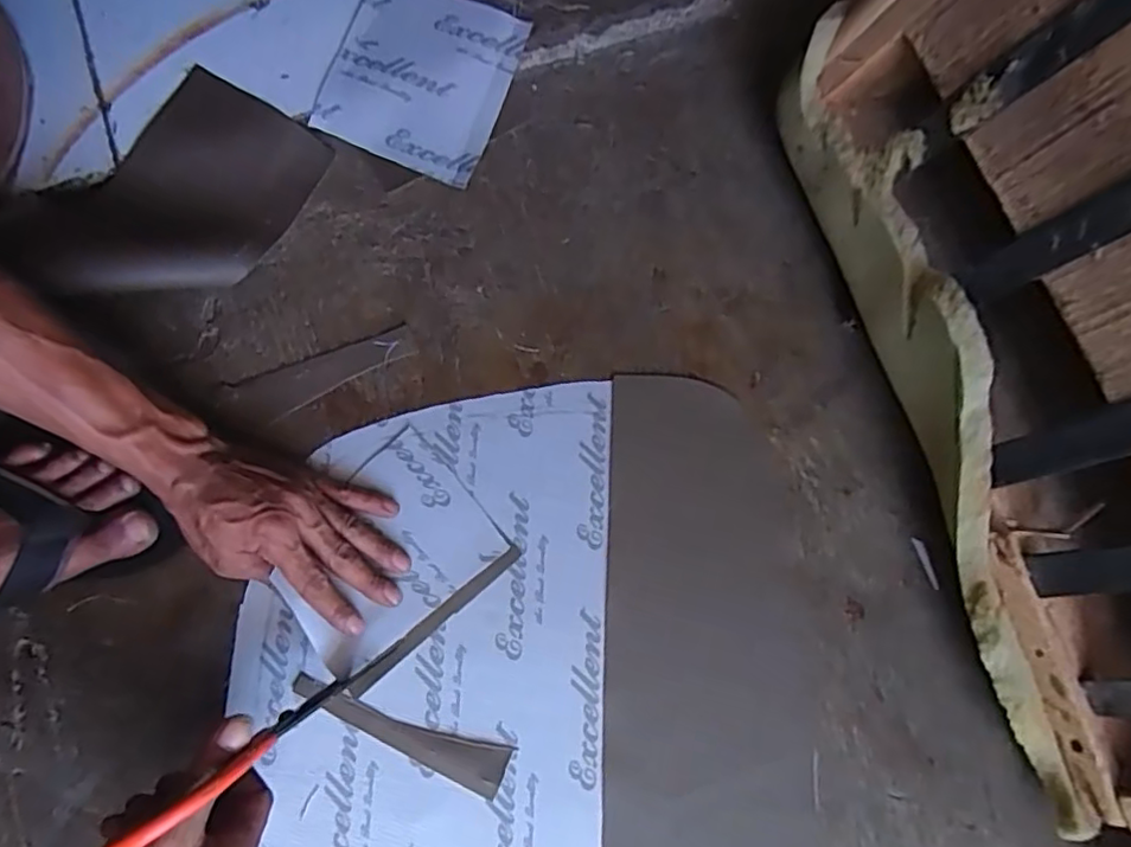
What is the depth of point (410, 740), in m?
0.481
